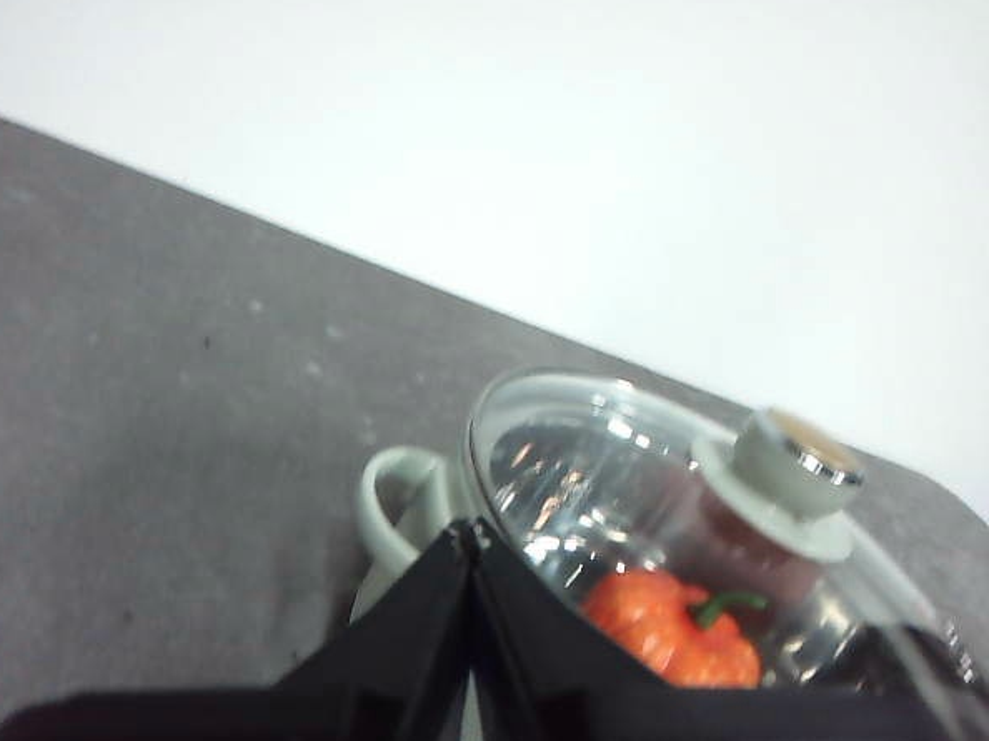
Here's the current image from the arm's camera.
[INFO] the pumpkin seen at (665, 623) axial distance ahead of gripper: 0.158 m
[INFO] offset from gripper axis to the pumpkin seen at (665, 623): right by 0.081 m, down by 0.131 m
